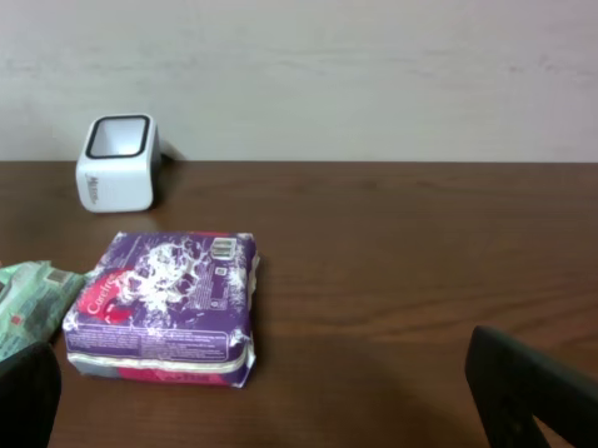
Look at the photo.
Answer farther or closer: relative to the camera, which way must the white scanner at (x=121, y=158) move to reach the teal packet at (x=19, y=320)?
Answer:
closer
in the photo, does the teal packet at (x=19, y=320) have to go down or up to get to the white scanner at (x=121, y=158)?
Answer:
up
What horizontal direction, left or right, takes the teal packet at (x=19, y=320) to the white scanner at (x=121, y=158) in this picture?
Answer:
right
